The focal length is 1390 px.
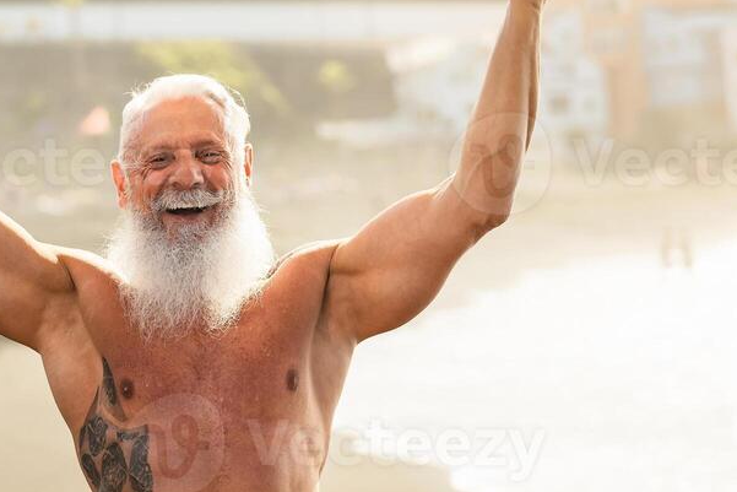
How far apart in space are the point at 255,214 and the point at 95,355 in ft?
1.28

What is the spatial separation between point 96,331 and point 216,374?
0.23m

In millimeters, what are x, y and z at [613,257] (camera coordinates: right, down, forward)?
(4632, 201, 26893)

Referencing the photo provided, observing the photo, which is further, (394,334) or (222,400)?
(394,334)

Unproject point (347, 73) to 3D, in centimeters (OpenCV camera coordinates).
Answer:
(-56, -452, 3626)

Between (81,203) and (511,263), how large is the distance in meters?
9.50

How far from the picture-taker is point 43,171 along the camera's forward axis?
3138 cm

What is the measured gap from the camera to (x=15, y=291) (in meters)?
2.38

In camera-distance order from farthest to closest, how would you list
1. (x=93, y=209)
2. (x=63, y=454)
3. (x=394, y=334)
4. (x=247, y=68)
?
(x=247, y=68) → (x=93, y=209) → (x=394, y=334) → (x=63, y=454)

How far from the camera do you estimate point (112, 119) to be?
104ft

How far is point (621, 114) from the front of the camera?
37.5 metres

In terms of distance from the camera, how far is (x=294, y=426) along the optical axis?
7.77 ft

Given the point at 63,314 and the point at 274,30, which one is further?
the point at 274,30

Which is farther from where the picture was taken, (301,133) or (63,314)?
(301,133)

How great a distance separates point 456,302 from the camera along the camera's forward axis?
1993 cm

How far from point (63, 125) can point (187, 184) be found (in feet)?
107

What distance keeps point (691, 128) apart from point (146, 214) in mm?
35433

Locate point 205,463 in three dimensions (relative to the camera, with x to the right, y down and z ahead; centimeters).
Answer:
(-27, 36, 232)

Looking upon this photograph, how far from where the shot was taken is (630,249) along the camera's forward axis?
27646 mm

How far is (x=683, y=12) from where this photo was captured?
3649 cm

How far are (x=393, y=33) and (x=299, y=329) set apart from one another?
3597 cm

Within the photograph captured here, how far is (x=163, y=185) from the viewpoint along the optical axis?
2.39 m

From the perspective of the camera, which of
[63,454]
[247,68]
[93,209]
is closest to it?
[63,454]
